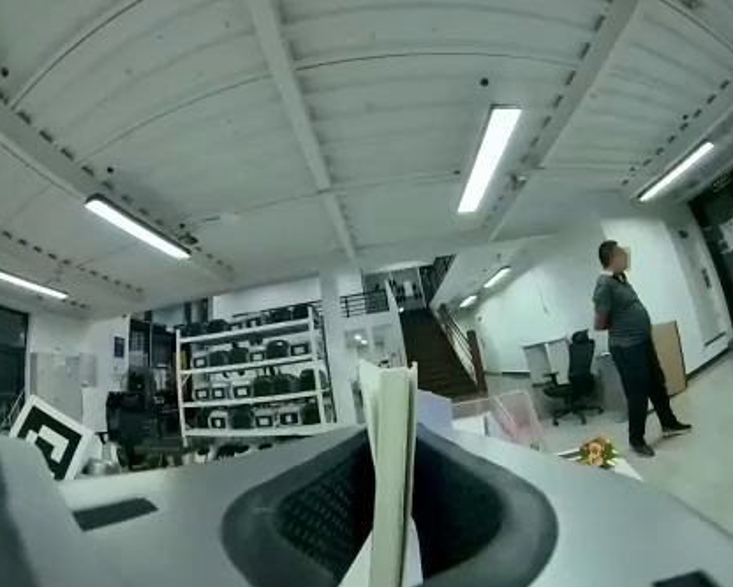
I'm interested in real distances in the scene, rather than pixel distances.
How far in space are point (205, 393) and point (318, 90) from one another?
147.60 inches

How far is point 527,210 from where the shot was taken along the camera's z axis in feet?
10.62

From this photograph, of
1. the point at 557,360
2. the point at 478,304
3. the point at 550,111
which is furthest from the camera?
the point at 478,304

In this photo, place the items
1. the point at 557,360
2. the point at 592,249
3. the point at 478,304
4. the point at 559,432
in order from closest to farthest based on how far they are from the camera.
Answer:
the point at 559,432 < the point at 592,249 < the point at 557,360 < the point at 478,304

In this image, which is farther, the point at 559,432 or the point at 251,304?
the point at 251,304

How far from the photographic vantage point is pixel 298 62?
4.237ft

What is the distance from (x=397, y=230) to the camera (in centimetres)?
349.6

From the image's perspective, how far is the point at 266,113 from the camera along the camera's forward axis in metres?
1.62

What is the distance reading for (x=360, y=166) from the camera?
228.5 cm

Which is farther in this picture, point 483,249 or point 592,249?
point 483,249

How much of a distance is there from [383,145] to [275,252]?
2211mm

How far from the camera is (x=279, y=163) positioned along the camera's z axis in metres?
2.11

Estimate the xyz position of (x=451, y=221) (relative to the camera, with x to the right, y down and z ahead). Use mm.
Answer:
(1152, -995, 3434)

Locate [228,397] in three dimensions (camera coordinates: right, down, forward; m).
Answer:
(-1.844, 1.356, 3.246)

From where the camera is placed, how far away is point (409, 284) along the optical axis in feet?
23.18

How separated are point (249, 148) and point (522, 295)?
497.2 cm

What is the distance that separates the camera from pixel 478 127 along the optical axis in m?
1.89

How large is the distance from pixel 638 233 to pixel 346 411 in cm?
468.1

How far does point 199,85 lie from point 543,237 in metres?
4.49

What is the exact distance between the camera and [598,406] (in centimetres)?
243.2

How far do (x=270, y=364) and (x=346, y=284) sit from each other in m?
4.27

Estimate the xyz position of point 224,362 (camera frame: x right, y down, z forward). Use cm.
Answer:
(-193.8, 92.4, 340.8)

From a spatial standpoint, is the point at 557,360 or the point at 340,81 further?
the point at 557,360
